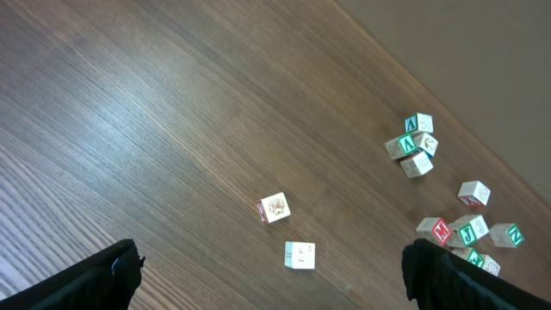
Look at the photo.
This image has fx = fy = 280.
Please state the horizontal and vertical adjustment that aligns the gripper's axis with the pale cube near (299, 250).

The gripper should go 1.1 in right and 7.1 in down.

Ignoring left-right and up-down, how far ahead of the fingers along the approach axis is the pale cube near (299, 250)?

About 7.2 in, forward only.

